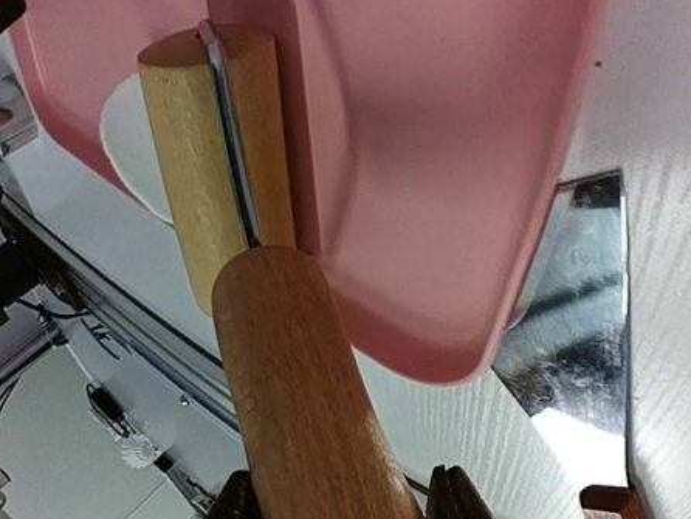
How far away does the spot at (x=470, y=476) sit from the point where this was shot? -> 23.8 centimeters
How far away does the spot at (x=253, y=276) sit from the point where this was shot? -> 12.1 centimeters
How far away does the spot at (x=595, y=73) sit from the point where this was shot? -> 9.5 centimeters
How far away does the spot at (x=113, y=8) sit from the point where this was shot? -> 18.3 centimeters
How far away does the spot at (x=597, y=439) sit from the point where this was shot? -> 16.5 centimeters
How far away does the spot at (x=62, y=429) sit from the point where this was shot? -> 141.3 centimeters
